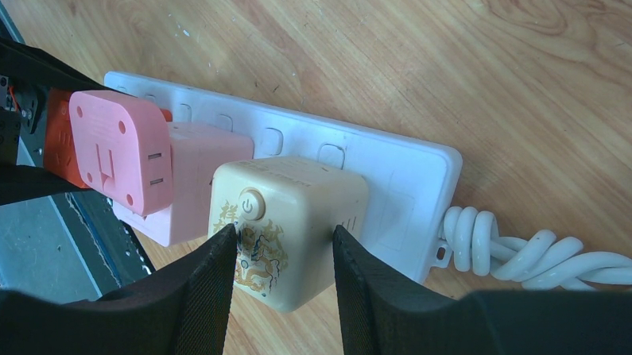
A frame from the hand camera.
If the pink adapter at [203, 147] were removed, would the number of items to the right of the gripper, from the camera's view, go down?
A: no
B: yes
A
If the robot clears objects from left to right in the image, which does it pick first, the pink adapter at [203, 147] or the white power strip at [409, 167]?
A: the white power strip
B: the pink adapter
B
